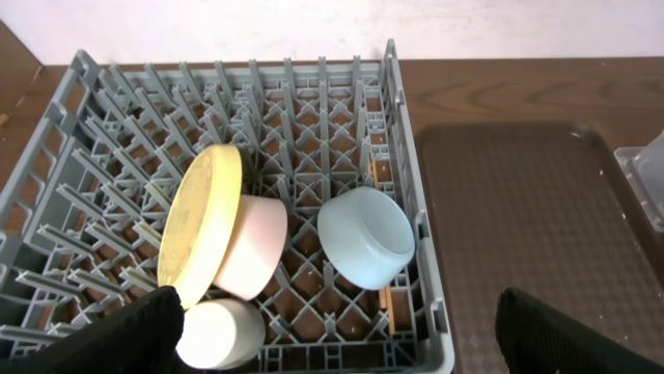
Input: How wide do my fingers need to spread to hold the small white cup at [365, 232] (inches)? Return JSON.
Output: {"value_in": 4.2}
